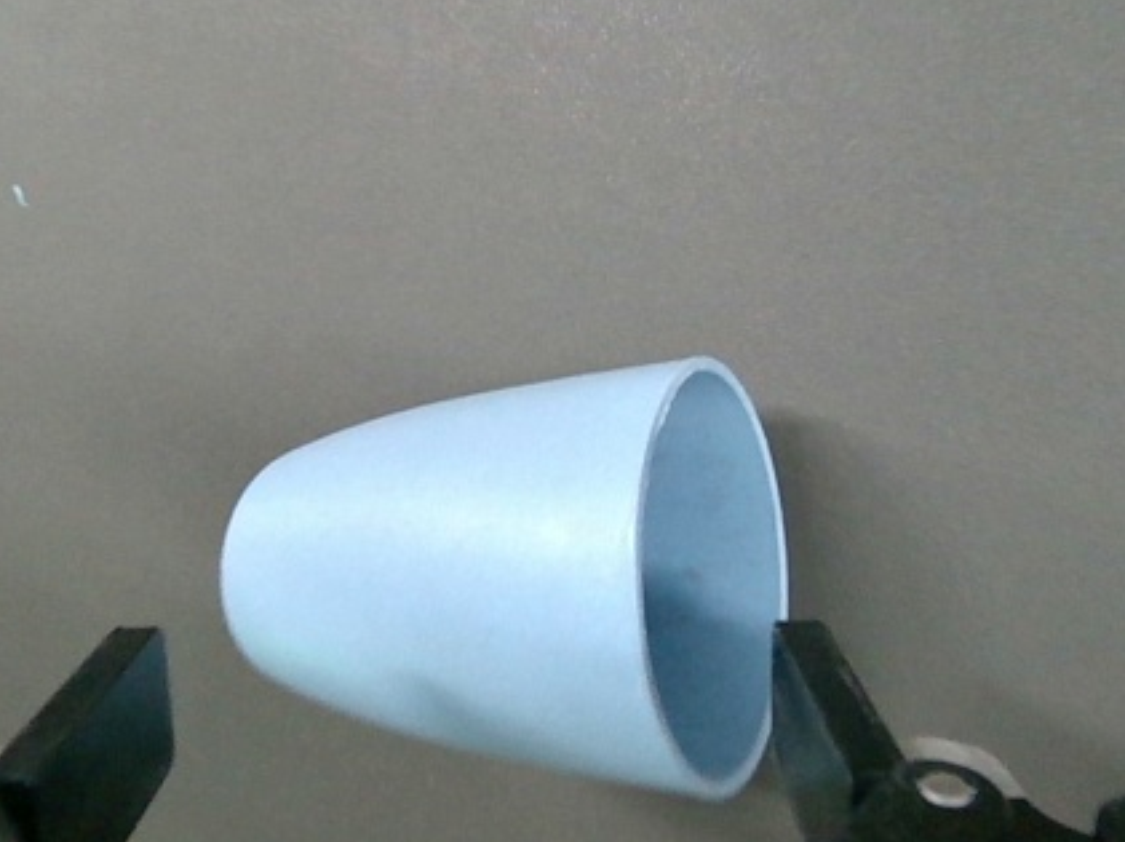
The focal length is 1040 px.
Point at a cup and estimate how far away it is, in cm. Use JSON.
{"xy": [535, 570], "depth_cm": 16.3}
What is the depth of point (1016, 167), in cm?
21.4
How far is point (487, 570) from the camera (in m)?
0.17
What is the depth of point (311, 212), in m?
0.29
